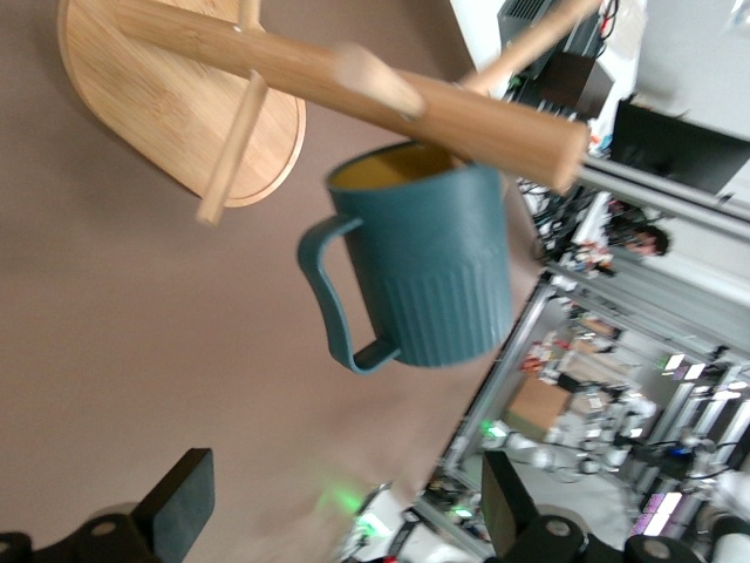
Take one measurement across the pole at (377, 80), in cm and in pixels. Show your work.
Actual size: about 1.2 cm
Opposite edges: (367, 97), (387, 65)
Size in pixels = sqrt((387 - 367)^2 + (97 - 65)^2) = 38 px
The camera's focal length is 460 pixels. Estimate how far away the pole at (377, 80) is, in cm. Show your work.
Depth = focal length * actual size / size in pixels = 460 * 1.2 / 38 = 14.5 cm
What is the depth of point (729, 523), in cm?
90.8
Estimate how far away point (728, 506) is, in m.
0.94
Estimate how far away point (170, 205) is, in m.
0.37
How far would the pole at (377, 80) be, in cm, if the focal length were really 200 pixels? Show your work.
Depth = focal length * actual size / size in pixels = 200 * 1.2 / 38 = 6.3 cm
